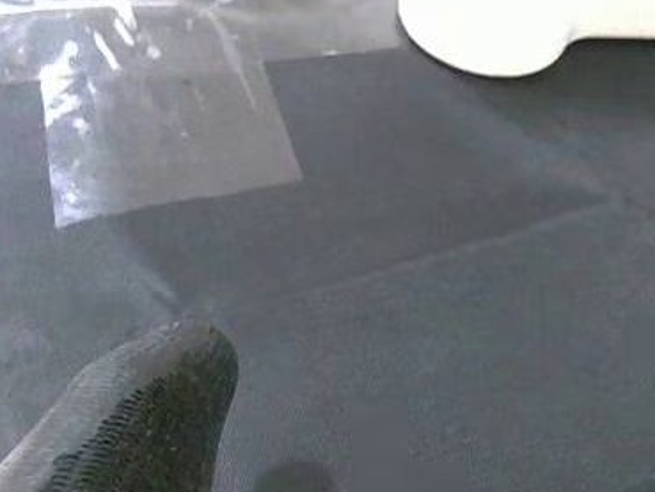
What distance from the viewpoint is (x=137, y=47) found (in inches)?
8.02

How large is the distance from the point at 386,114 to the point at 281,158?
0.034 metres

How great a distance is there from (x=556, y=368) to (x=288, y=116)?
0.096 metres

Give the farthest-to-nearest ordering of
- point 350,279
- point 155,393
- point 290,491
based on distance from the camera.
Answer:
point 350,279 > point 290,491 > point 155,393

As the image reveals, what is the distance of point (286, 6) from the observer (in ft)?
0.727

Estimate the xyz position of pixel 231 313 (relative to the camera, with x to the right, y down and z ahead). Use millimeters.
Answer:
(-20, 15, 156)

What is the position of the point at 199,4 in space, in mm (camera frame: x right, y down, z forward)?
(-37, -71, 217)

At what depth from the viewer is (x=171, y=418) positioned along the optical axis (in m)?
0.079

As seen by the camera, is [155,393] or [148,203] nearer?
[155,393]

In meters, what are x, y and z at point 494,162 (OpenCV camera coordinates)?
(0.045, -0.022, 0.190)

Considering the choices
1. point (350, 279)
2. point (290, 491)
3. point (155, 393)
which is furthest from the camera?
point (350, 279)

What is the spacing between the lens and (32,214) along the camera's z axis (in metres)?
0.167

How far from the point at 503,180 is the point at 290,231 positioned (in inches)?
2.33

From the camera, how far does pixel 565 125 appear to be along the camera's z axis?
201mm

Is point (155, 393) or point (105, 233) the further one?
point (105, 233)

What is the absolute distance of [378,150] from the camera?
18.9 cm

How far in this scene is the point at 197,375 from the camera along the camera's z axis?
0.288 ft

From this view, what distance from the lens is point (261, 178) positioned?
0.180 m

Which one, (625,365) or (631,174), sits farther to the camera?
(631,174)

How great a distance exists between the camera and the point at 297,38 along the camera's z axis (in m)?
0.213

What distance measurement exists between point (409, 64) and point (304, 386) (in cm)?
10.8

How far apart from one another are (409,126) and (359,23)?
4.5cm

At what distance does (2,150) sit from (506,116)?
130 millimetres
